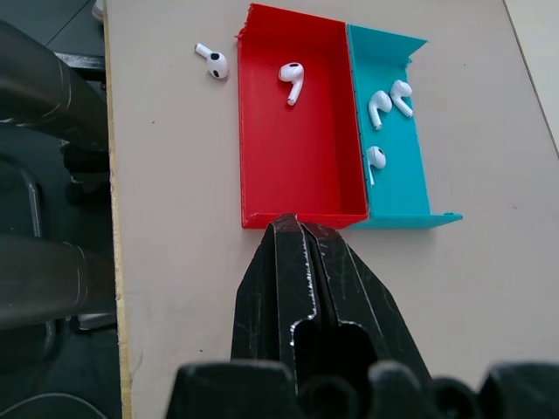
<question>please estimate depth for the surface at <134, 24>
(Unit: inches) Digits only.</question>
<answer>9.4</answer>
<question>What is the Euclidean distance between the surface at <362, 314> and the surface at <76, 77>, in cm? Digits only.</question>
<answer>52.0</answer>
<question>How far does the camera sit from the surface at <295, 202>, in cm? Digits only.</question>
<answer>23.3</answer>
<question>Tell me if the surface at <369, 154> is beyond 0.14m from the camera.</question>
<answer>Yes</answer>
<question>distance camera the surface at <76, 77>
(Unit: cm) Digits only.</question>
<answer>45.6</answer>
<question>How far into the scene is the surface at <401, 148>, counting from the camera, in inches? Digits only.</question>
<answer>10.7</answer>
